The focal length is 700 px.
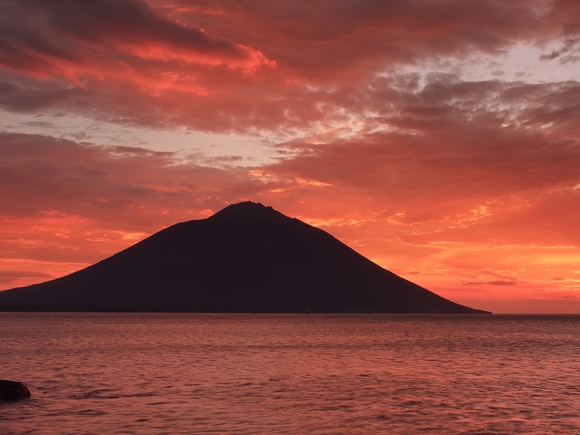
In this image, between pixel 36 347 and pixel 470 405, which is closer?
pixel 470 405

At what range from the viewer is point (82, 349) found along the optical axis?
6702 cm

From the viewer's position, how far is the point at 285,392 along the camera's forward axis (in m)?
32.9

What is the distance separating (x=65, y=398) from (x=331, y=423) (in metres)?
12.8

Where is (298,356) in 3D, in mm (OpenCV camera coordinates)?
(674, 12125, 60840)

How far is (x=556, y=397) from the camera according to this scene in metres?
33.0

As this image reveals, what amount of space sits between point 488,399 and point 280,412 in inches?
417

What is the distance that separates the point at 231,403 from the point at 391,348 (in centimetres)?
4926

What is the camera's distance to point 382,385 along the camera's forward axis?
36.8 meters

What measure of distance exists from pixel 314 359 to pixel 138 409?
30.9 m

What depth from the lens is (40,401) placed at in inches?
1140

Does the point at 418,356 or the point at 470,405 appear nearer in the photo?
the point at 470,405

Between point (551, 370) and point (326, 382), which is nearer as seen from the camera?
point (326, 382)

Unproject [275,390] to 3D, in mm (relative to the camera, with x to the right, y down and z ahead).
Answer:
(-712, 8458, 33833)

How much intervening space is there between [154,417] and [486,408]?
43.8 feet

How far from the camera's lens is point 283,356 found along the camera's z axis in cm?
5998

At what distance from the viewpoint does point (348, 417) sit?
25.5 meters

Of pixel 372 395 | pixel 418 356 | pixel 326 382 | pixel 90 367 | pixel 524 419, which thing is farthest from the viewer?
pixel 418 356

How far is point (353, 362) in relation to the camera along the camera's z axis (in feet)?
178

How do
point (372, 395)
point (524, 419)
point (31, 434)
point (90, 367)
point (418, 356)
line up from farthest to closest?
point (418, 356)
point (90, 367)
point (372, 395)
point (524, 419)
point (31, 434)

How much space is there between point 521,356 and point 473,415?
4193 centimetres

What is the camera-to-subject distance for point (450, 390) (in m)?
35.0

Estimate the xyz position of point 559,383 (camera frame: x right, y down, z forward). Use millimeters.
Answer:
(14766, 9215, 40040)
